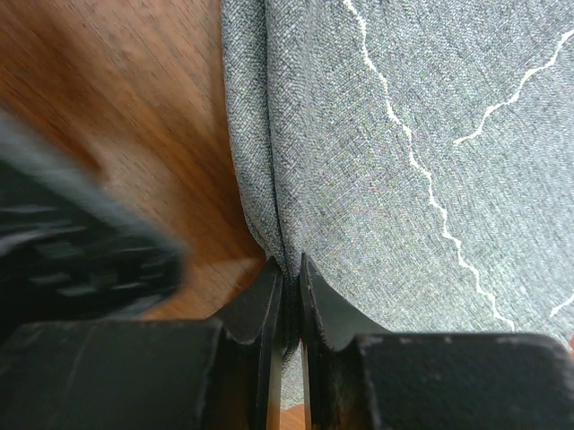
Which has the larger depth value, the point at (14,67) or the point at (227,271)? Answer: The point at (227,271).
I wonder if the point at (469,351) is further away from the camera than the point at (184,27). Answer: No.
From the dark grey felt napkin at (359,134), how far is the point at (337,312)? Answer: Approx. 7.9 cm.
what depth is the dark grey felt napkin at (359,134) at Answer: Approx. 14.1 cm.
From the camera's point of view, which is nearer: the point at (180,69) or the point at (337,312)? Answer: The point at (337,312).
